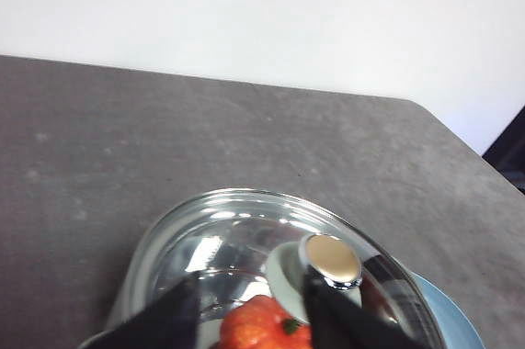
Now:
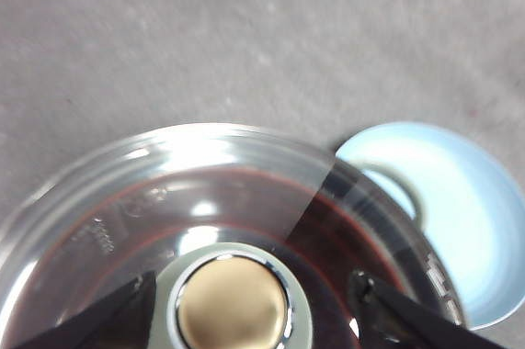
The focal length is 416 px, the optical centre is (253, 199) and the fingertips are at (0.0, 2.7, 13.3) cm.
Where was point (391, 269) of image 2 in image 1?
[387, 301]
